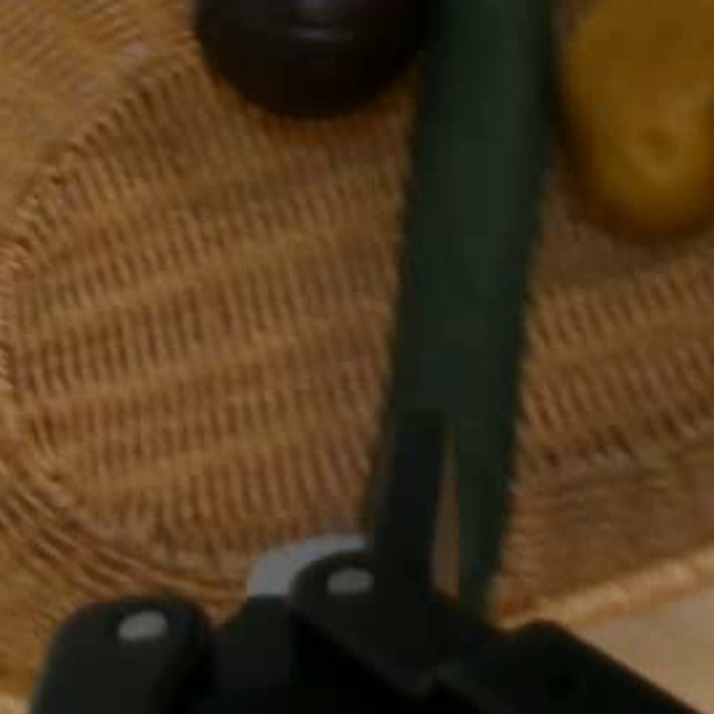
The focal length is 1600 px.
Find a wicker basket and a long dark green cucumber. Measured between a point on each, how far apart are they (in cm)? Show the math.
Wicker basket: pixel (62, 298), depth ≈ 51.1 cm
Long dark green cucumber: pixel (487, 78), depth ≈ 44.8 cm
Gap across the image ≈ 15.1 cm
Depth gap = 51.1 − 44.8 = 6.3 cm
Total distance = √(gap across the image² + depth gap²) = √(15.1² + 6.3²) = 16.4 cm
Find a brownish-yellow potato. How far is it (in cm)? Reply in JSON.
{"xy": [675, 70], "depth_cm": 43.8}
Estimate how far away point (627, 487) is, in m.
0.45
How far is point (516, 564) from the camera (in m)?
0.45
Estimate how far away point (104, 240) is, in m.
0.51
